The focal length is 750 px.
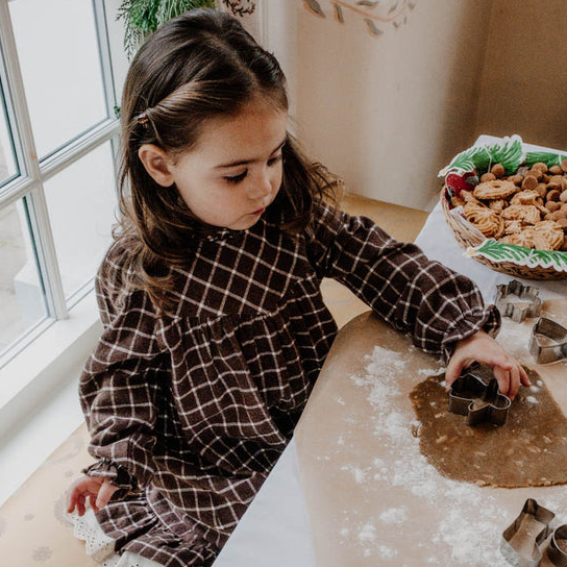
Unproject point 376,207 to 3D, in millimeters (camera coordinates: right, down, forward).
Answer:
(278, -224, 2234)

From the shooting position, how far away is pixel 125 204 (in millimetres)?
1124

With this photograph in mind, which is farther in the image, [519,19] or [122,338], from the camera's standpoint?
[519,19]

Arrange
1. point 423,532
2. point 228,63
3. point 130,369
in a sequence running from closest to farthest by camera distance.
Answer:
point 423,532 → point 228,63 → point 130,369

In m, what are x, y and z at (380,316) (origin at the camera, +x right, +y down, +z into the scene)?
(0.15, 0.05, 1.12)

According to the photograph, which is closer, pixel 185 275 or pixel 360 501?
pixel 360 501

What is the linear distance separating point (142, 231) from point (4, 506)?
2.38ft

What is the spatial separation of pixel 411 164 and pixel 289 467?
1.86 meters

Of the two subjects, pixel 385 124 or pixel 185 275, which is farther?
pixel 385 124

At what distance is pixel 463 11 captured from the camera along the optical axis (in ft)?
8.43

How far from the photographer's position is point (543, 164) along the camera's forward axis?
133 cm

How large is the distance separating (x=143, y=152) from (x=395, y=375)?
455 millimetres

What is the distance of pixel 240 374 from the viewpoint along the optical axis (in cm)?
114

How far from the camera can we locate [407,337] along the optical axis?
1078 millimetres

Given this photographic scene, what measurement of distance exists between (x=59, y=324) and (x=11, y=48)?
66 centimetres

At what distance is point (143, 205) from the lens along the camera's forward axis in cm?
108

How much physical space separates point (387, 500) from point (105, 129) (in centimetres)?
130

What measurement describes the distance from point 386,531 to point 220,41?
0.64 metres

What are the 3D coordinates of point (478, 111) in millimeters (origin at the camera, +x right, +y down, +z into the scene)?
(808, -712, 3118)

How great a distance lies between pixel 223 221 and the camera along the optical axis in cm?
105

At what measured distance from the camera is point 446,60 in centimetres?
257

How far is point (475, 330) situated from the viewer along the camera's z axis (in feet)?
3.33

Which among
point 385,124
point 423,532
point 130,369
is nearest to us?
point 423,532
